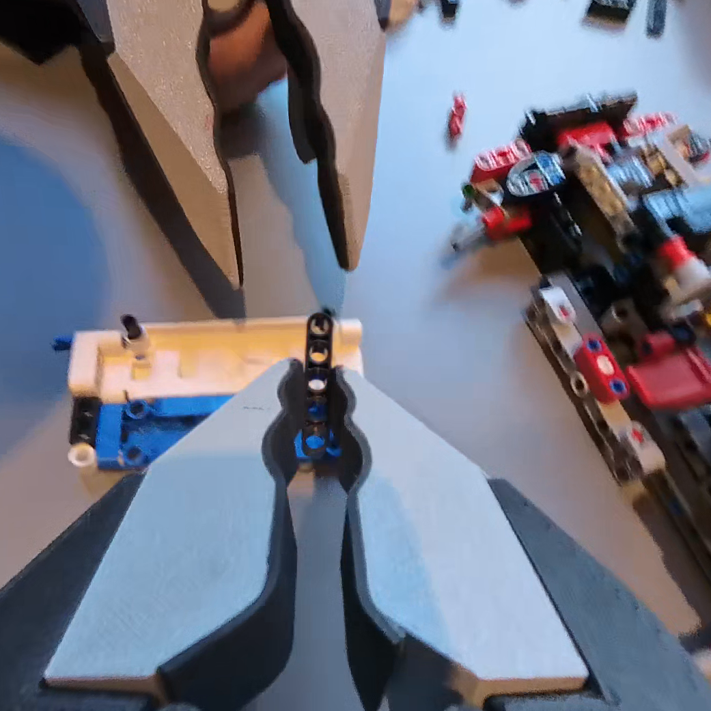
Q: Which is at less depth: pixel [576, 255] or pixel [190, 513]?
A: pixel [190, 513]
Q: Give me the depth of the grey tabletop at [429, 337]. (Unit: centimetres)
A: 21.0 centimeters
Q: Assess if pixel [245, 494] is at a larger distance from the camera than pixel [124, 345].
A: no
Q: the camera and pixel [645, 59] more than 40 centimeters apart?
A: no
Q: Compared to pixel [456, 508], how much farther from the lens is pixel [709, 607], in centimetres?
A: 7.9 centimeters
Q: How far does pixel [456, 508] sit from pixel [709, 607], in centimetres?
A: 13.2 centimeters
